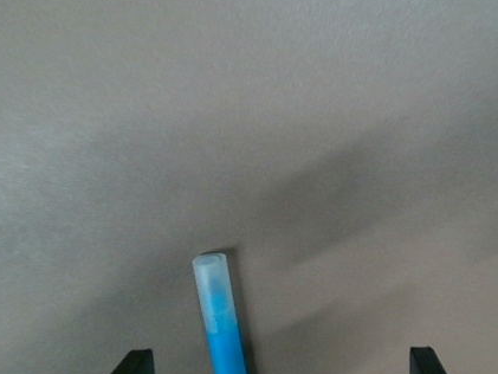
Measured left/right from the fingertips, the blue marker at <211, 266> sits 3.6 cm left.
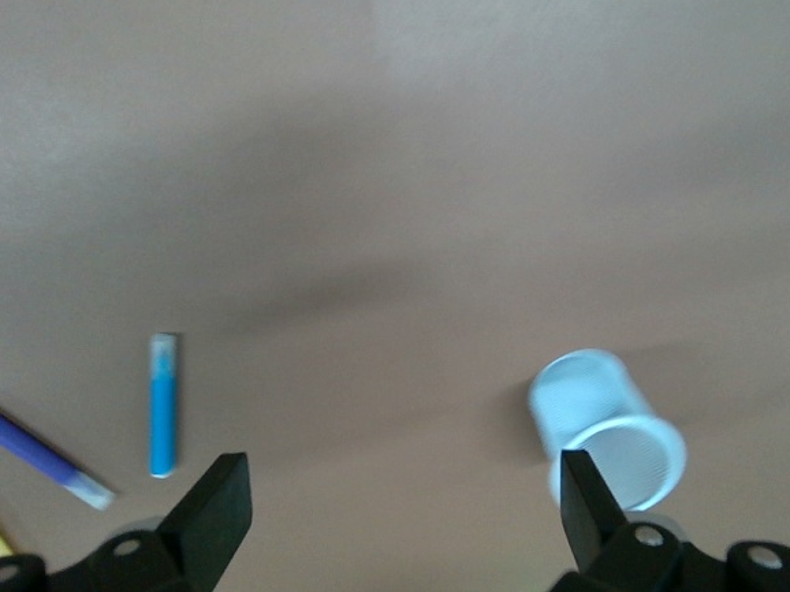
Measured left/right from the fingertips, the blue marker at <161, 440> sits 21.6 cm left.
